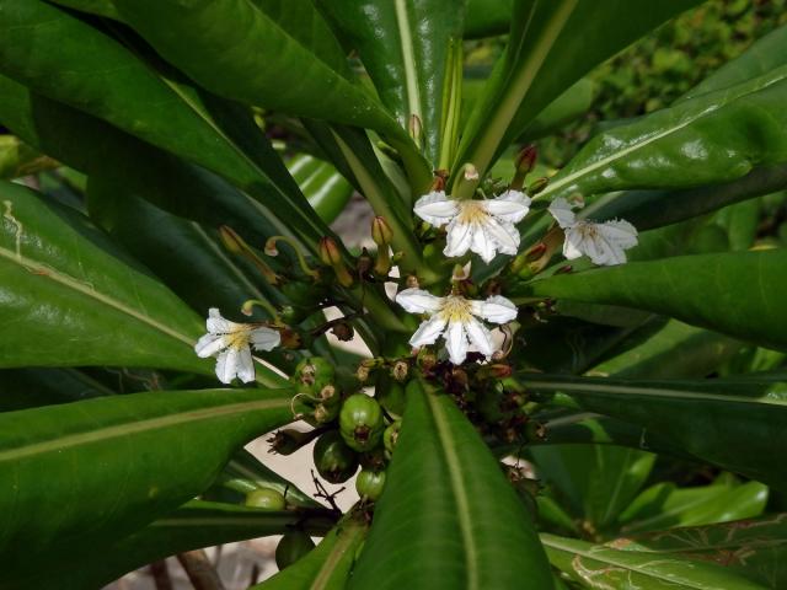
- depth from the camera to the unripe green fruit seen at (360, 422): 13.5 inches.
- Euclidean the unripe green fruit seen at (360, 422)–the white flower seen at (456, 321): 1.1 inches.
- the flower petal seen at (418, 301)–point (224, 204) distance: 2.5 inches.
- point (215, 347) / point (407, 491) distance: 2.9 inches.
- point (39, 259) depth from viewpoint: 14.1 inches.
